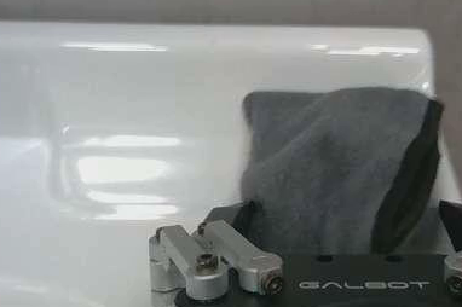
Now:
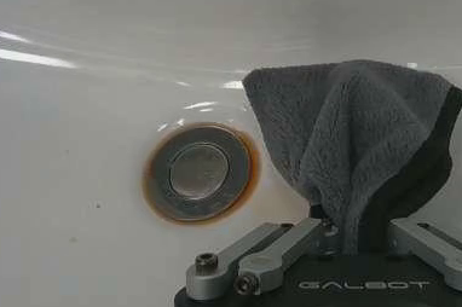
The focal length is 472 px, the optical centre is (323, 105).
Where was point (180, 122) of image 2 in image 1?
out of view
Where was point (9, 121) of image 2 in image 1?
out of view
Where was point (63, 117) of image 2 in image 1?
out of view
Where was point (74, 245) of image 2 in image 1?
out of view
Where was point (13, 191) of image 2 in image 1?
out of view
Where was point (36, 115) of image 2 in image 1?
out of view
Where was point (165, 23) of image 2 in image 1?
out of view
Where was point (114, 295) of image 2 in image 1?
out of view
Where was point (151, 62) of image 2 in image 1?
out of view
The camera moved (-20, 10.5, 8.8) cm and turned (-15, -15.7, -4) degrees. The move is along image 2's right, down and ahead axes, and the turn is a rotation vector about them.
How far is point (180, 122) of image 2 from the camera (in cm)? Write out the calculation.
Match in image 1: out of view, so can't triangulate
Depth by eye ≈ 27.4 cm
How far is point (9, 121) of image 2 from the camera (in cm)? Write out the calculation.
Match in image 1: out of view, so can't triangulate
Depth by eye ≈ 27.3 cm
